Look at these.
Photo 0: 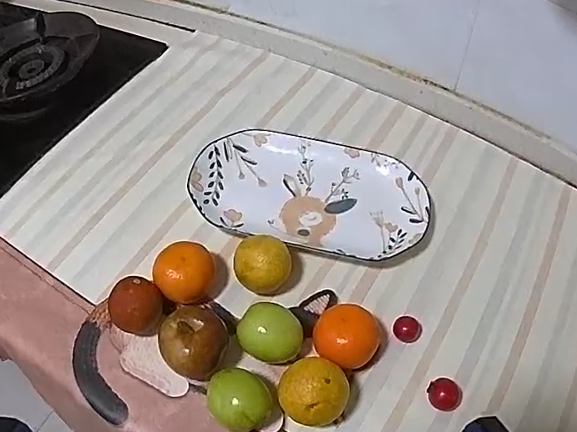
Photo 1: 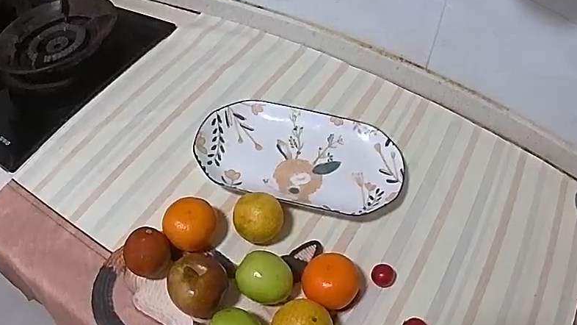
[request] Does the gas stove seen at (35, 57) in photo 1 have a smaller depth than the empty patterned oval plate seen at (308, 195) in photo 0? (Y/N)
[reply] N
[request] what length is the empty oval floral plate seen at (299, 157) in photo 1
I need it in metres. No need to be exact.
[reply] 0.29 m
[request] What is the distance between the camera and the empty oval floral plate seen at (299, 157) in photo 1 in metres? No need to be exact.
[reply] 0.60 m
